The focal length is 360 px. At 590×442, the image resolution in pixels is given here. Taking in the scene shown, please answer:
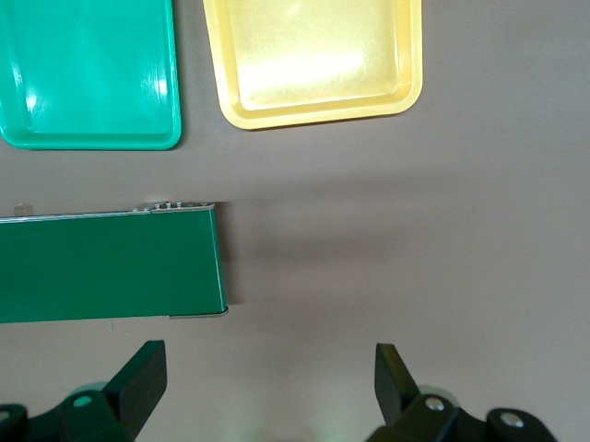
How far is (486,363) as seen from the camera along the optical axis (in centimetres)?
59.5

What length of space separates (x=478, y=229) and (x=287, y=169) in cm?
30.1

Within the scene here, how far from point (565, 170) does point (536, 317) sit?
0.236 m

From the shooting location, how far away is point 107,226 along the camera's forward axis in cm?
47.1

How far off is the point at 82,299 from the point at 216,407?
302 millimetres

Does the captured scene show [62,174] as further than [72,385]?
No

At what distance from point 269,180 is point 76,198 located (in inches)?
11.61

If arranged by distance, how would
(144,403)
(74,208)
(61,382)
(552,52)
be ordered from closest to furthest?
(144,403) < (552,52) < (74,208) < (61,382)

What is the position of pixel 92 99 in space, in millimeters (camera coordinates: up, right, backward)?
(172, -286, -495)

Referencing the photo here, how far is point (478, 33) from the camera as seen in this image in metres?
0.464

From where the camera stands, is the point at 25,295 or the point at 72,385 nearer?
the point at 25,295

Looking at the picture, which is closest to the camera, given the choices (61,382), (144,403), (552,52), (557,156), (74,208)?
(144,403)

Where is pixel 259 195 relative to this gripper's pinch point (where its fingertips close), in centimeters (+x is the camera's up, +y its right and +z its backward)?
(9.9, -4.5, -36.3)

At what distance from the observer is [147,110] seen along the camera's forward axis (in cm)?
49.7

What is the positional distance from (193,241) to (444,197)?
364mm

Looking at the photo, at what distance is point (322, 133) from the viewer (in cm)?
50.2

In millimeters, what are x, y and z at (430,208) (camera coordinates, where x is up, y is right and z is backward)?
(21, 196, -527)

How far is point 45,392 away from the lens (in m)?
0.629

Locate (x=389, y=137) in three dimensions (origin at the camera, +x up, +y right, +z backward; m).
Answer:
(0.120, 0.130, -0.502)

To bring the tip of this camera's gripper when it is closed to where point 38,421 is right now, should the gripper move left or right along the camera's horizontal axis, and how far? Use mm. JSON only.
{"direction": "left", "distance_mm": 65}

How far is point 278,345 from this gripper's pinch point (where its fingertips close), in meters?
0.454

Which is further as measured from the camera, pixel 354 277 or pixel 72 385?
pixel 72 385

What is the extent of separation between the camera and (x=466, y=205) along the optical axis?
0.525 metres

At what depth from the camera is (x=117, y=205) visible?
535mm

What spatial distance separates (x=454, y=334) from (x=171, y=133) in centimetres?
53.8

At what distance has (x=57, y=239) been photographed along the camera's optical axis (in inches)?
18.77

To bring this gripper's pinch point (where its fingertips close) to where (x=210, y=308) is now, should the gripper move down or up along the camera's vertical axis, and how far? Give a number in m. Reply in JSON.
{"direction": "down", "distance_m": 0.062}
